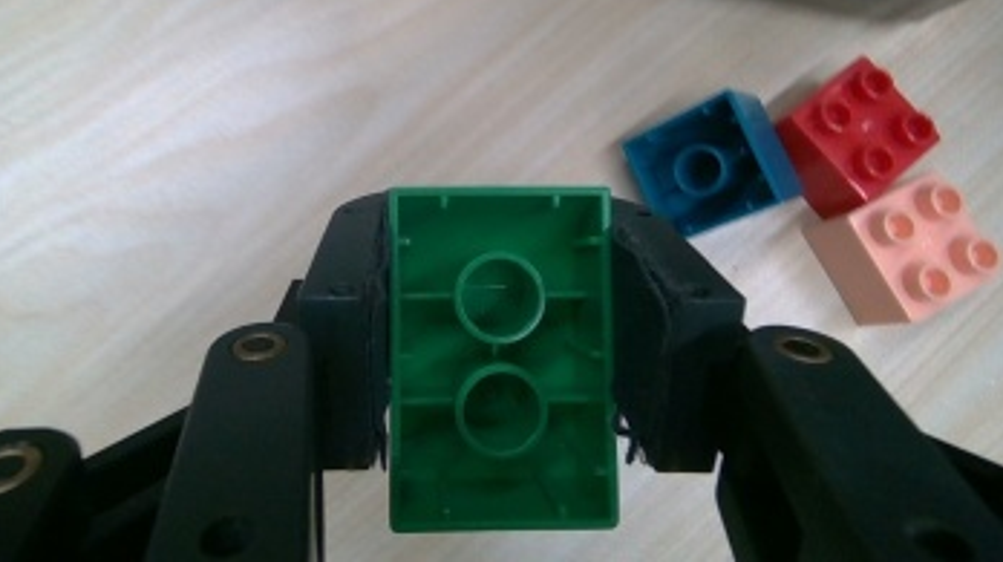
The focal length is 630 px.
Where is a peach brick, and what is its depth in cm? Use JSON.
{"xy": [909, 255], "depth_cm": 16.4}
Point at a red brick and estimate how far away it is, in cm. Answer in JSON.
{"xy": [860, 131], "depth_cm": 17.1}
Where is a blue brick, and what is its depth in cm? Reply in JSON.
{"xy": [704, 159], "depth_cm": 16.9}
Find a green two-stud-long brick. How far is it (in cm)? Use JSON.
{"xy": [505, 350], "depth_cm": 9.4}
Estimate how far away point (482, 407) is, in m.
0.092
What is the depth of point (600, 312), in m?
0.093
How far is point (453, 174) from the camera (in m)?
0.180
